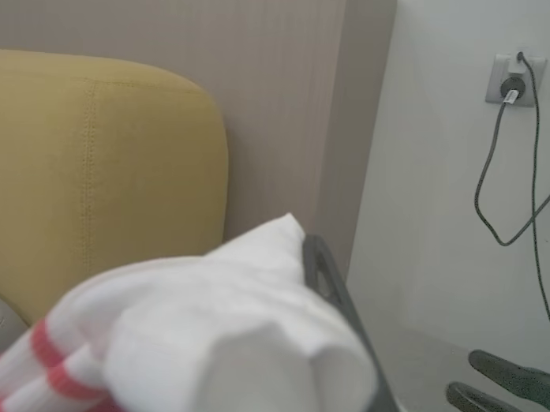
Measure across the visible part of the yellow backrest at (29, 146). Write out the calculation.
Actual size ≈ 40.1 cm
Endpoints: (19, 313), (36, 53)
Apparent size = √((36 - 19)² + (313 - 53)²) = 261 px
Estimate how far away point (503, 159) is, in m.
0.763
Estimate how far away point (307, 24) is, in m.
0.610
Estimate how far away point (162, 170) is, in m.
0.574
